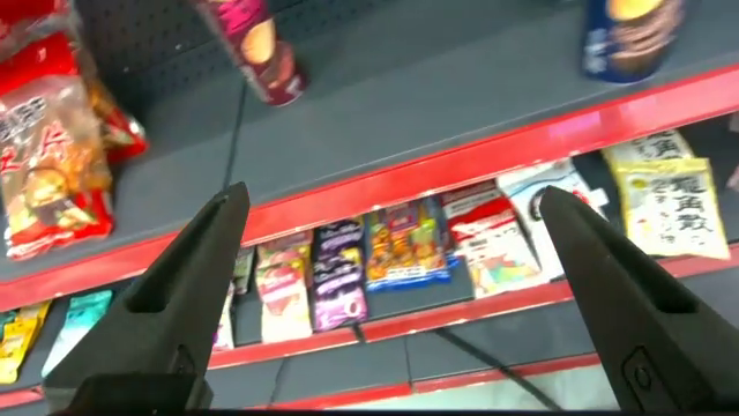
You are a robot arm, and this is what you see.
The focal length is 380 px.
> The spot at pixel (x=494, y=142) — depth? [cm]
34.2
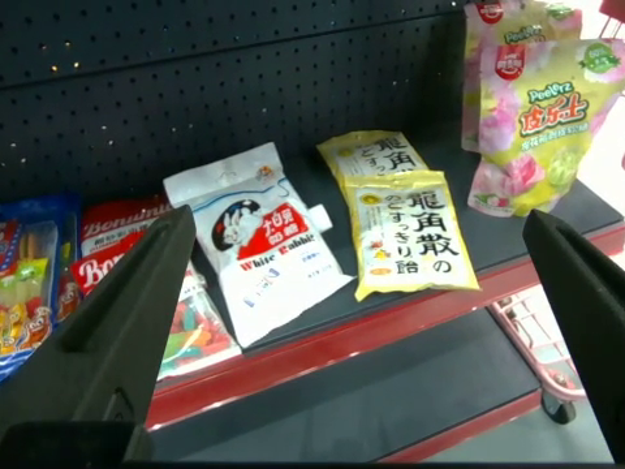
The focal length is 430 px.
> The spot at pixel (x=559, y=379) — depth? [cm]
76.6
